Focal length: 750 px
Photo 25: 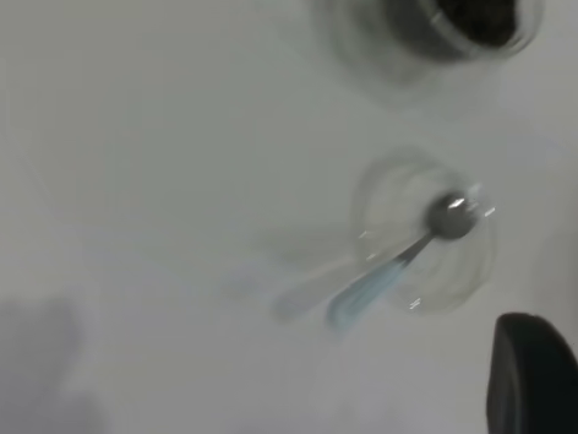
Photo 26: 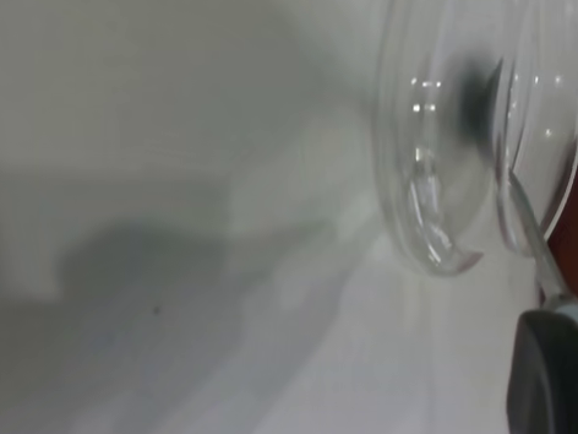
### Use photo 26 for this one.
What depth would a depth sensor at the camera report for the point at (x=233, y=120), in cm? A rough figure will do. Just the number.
12

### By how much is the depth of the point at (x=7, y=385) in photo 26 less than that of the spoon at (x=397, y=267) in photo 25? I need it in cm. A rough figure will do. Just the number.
30

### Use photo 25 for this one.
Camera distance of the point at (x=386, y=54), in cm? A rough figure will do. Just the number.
42

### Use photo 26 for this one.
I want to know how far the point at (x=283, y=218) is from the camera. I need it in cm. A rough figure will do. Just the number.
13

